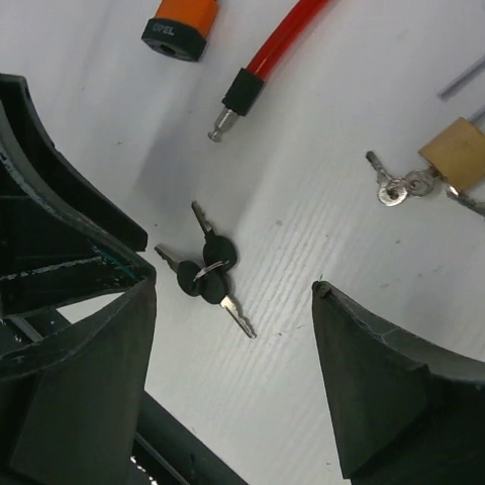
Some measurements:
Q: In the camera image, if the gripper moves a little to the left, is it moving toward or away from the small padlock near (462, 154)? Format: JSON
A: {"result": "away from"}
Q: To drag a selection box from the center of the key near (219, 248) to the center of the orange padlock near (179, 29) in top-origin pixel coordinates, would the y displacement be positive or negative? Format: JSON
A: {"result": "negative"}
Q: Which would be the incorrect pick if the instruction was 'take the one on the left in this view', the orange padlock near (179, 29) or the small padlock near (462, 154)? Format: JSON
A: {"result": "the small padlock"}
